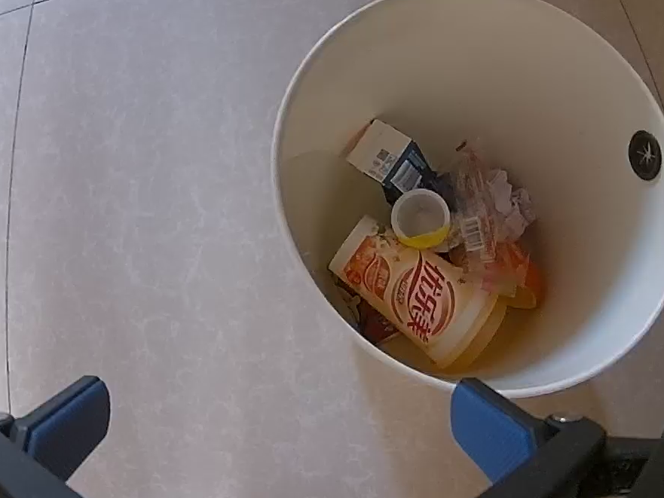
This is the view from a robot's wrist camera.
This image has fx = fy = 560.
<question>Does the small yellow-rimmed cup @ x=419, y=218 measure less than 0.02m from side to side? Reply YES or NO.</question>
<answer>NO.</answer>
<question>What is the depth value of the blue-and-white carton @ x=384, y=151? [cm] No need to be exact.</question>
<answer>Depth: 42cm.</answer>
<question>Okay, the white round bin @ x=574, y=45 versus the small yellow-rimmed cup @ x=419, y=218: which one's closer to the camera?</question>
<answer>Closer: the white round bin</answer>
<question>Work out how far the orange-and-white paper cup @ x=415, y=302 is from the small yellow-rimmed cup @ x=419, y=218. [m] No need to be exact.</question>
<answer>I'd say 0.07m.</answer>
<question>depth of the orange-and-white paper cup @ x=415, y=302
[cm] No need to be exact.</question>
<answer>42cm.</answer>
